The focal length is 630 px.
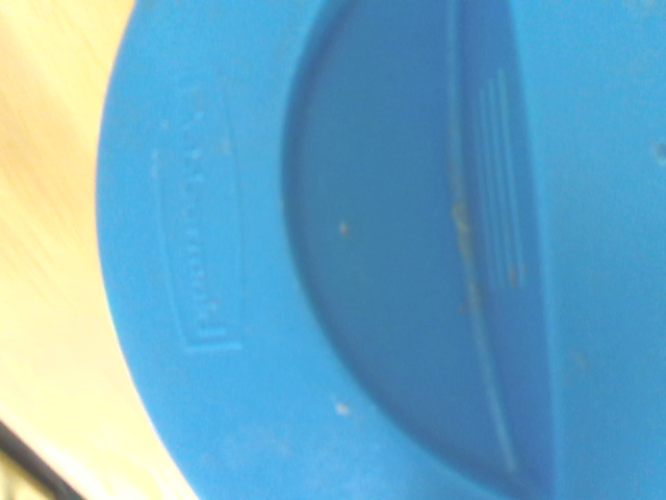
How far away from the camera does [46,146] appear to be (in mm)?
328

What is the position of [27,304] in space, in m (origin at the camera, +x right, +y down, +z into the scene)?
(-0.180, 0.035, 0.374)

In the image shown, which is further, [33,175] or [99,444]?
[99,444]

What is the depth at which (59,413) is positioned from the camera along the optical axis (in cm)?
41.4

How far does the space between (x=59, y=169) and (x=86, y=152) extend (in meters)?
0.02

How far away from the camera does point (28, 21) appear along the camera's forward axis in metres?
0.30

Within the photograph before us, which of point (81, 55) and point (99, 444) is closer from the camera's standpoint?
point (81, 55)

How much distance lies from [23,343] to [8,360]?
0.054 feet

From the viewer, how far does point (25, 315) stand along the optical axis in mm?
377

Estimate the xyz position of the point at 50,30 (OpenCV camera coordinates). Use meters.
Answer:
(-0.135, -0.102, 0.303)

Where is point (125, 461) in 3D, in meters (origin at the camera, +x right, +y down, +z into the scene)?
(-0.145, 0.151, 0.442)

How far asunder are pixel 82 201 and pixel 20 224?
3.7 cm

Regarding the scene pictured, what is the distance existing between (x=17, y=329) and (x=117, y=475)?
0.438 feet

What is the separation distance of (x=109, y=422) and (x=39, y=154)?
19.1cm

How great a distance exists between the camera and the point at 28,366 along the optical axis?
394mm

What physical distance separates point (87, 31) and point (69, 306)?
0.16 metres

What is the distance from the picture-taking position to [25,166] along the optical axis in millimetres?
331

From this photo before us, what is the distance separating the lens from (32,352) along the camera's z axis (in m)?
0.39

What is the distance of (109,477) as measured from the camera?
17.54 inches

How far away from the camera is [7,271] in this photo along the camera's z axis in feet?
1.19
